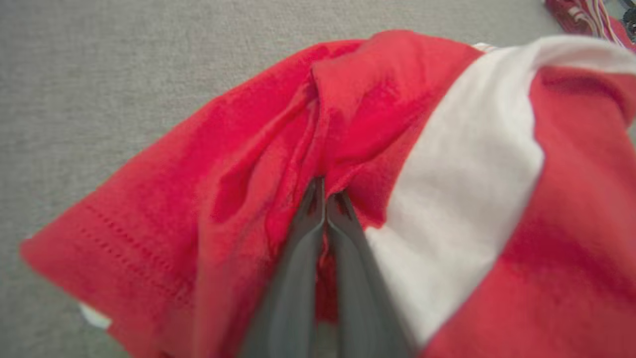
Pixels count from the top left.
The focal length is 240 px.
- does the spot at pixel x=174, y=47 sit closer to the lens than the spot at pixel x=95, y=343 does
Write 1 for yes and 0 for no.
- 0
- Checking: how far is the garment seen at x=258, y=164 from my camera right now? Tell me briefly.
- It's roughly 10 cm from the lens.
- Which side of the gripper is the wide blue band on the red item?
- The wide band is white, not blue, and it is to the right of the gripper.
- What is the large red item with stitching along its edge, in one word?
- Garment
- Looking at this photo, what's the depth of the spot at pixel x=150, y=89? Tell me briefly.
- The camera is 10 cm from the spot at pixel x=150, y=89.
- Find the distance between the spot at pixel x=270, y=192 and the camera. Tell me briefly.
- I'd say 9 cm.
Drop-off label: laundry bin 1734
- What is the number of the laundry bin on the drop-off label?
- The laundry bin number is 1734.
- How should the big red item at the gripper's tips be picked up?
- Pinch a raised fold firmly and lift it slowly so the material doesn't slip or snag.
